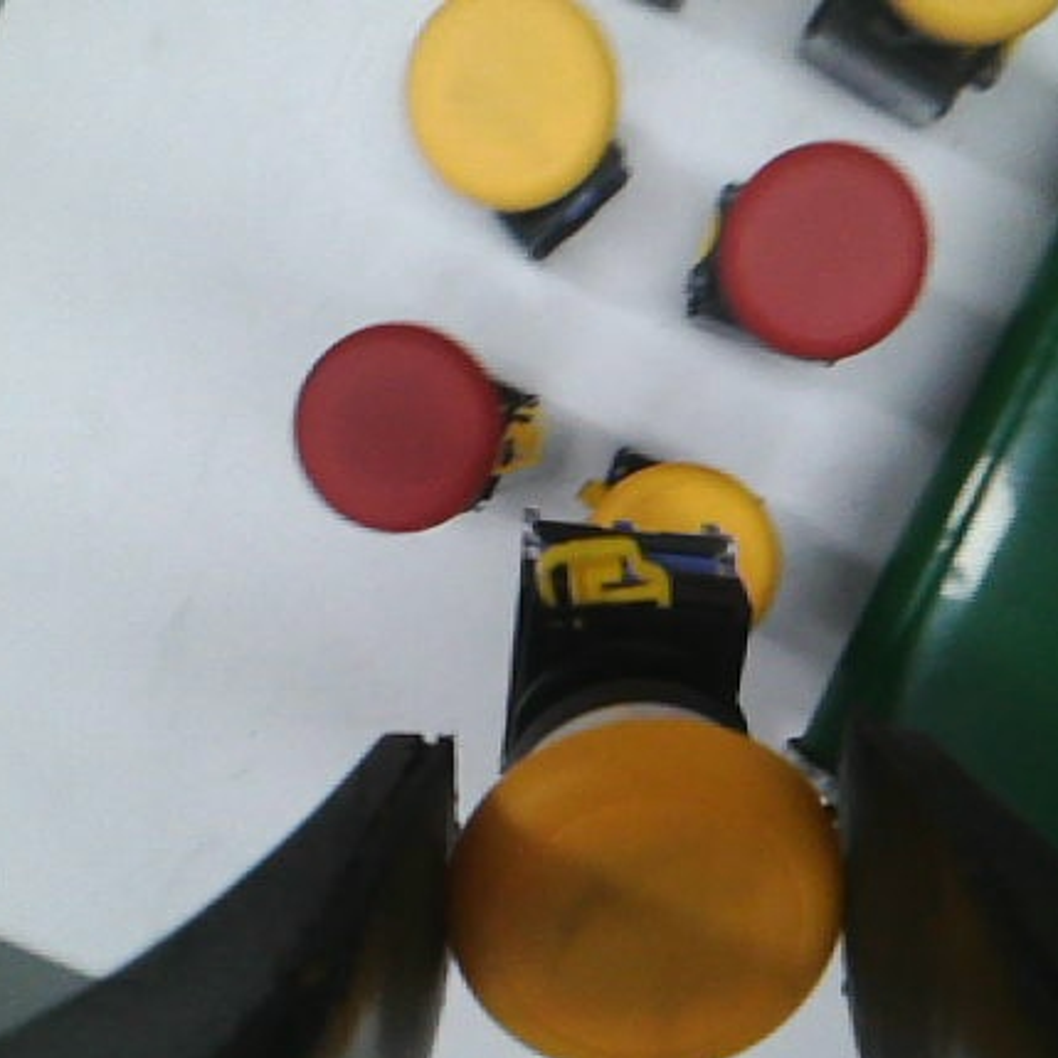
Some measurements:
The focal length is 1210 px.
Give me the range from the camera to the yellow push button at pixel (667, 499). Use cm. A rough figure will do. approximately 22 cm
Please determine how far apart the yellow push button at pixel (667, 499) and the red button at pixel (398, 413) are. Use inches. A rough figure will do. approximately 2 in
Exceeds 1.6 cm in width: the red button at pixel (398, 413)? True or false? true
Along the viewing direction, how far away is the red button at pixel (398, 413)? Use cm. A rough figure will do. approximately 22 cm
